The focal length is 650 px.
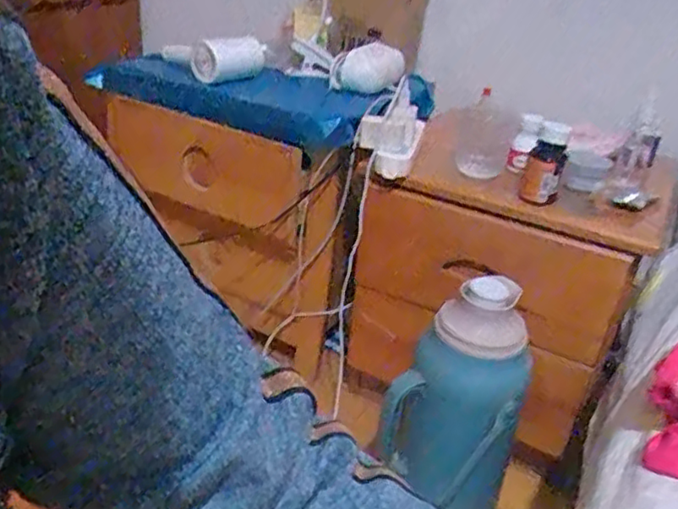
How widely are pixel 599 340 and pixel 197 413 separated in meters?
0.719

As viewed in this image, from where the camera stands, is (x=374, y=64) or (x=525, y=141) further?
(x=374, y=64)

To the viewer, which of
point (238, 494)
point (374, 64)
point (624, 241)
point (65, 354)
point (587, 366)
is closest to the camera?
point (65, 354)

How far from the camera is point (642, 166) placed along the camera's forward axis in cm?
103.7

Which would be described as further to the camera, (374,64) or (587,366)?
(374,64)

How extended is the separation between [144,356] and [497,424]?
618 millimetres

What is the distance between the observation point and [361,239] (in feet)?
3.257

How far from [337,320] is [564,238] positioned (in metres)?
0.403

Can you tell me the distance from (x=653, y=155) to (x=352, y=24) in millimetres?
566

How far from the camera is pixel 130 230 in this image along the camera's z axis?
0.241 metres

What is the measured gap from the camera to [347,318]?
106.5 cm

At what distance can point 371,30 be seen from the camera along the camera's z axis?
1191mm

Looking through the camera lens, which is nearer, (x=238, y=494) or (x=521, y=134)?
(x=238, y=494)

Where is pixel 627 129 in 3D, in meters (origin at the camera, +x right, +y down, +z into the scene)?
(0.454, -0.196, 1.019)

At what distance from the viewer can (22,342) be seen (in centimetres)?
21.8

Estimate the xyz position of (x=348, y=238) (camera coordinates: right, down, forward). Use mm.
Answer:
(15, -24, 1014)

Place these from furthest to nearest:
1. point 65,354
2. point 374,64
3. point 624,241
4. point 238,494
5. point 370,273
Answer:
1. point 374,64
2. point 370,273
3. point 624,241
4. point 238,494
5. point 65,354

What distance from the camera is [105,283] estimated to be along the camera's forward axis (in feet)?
0.760

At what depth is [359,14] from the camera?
48.37 inches

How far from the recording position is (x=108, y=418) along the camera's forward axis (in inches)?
9.66

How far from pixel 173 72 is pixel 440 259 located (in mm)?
578

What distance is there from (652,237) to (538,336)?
216 millimetres

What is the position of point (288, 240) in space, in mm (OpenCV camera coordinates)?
(-84, -23, 1084)
